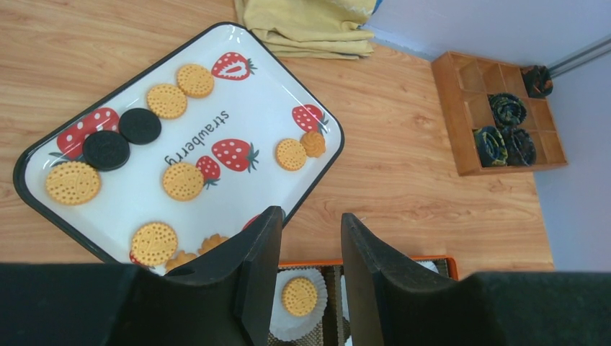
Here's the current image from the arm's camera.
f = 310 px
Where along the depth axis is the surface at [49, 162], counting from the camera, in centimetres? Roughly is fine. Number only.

33

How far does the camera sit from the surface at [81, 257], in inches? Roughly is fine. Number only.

13

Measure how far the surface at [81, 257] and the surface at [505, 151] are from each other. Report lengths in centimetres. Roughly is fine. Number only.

72

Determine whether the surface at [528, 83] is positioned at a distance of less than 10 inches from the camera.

no

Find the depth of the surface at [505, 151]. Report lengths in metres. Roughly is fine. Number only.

0.63

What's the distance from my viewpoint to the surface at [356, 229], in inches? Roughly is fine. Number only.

4

